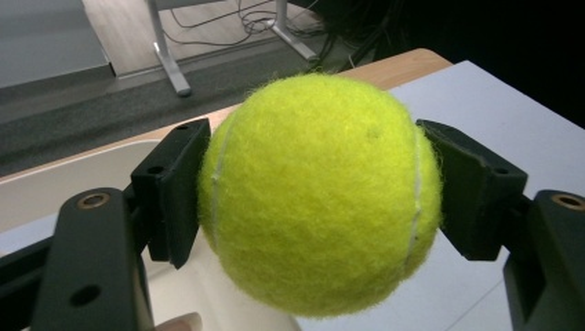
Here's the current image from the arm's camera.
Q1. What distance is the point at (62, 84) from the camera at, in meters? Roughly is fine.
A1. It's 1.5 meters away.

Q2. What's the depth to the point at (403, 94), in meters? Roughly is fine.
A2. That's 0.5 meters.

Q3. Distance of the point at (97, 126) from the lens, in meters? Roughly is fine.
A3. 1.4 meters.

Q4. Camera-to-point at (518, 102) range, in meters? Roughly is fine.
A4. Looks like 0.5 meters.

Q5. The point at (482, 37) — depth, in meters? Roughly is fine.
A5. The camera is 1.2 meters from the point at (482, 37).

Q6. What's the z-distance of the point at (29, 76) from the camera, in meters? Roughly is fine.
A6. Estimated at 1.5 meters.

